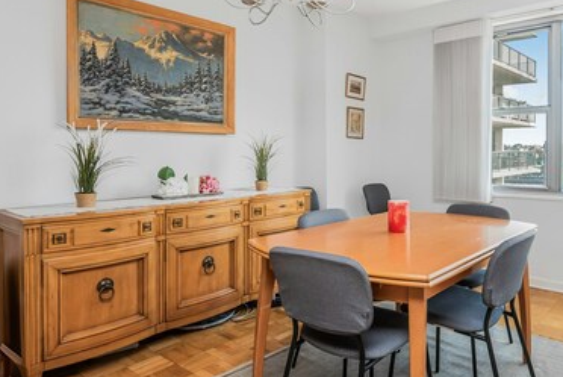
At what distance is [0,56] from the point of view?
104 inches

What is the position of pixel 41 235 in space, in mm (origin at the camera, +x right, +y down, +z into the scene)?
(-1155, 221, 2384)

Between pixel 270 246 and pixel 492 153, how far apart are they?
2890 mm

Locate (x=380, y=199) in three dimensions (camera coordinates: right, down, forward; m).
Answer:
(1.05, 0.10, 4.26)

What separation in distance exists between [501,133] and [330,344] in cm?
315

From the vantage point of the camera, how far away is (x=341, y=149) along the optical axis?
166 inches

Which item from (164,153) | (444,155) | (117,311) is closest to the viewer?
(117,311)

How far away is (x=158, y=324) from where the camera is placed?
2.85 metres

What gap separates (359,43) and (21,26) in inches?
113

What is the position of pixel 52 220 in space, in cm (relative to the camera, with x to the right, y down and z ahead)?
(-112, 15, 240)

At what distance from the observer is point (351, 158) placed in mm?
4344

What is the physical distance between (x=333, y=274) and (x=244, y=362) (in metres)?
1.42

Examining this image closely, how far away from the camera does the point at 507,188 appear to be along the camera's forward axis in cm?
379

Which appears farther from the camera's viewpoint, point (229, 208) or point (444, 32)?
point (444, 32)

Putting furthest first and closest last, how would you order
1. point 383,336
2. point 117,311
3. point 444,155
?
1. point 444,155
2. point 117,311
3. point 383,336

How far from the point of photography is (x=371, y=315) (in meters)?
1.47

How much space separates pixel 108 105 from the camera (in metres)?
3.02

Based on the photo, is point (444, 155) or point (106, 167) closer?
point (106, 167)

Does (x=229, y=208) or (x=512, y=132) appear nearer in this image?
(x=229, y=208)

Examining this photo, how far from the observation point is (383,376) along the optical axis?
2.32 meters

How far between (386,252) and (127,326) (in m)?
1.69

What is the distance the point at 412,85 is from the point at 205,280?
2.82 meters

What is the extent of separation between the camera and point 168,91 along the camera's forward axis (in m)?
3.28
